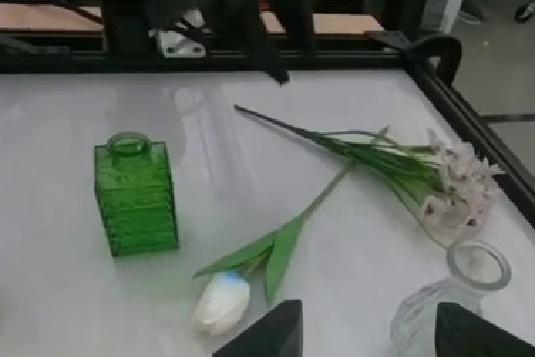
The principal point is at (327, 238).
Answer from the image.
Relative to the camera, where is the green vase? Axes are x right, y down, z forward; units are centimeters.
-13.5, -4.1, 31.5
